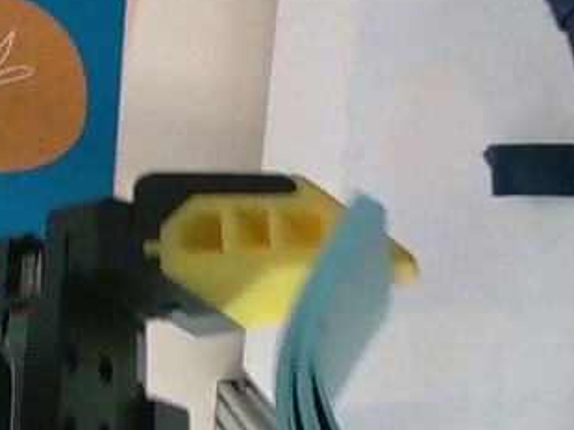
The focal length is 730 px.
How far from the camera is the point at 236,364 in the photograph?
85.3 centimetres

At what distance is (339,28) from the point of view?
573mm

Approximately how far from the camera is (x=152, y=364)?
822 millimetres

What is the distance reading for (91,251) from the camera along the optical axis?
178 millimetres

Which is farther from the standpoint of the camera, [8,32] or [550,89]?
[8,32]

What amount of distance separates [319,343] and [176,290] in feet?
0.172

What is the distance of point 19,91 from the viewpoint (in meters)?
0.717

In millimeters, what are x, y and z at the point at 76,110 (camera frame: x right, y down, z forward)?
(-201, -101, 738)

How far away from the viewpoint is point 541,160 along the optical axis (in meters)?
0.318

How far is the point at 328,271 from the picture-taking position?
0.160m

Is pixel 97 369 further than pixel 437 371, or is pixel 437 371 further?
pixel 437 371

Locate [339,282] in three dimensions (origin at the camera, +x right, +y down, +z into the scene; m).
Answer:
(0.012, 0.015, 0.159)

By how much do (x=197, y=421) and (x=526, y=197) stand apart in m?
0.602

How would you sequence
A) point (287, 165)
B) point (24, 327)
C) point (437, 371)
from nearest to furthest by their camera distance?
point (24, 327), point (437, 371), point (287, 165)

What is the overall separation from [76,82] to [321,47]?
0.856 feet

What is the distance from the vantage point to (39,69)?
0.720 meters

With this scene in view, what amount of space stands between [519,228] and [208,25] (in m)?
0.495

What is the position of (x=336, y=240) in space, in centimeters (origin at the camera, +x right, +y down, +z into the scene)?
(1.1, 0.6, 16.6)

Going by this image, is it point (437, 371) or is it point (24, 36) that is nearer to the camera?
point (437, 371)

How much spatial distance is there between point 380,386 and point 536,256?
18.2 cm

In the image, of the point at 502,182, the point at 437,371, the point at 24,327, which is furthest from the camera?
the point at 437,371

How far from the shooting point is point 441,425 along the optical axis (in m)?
0.417

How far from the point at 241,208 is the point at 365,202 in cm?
3.1
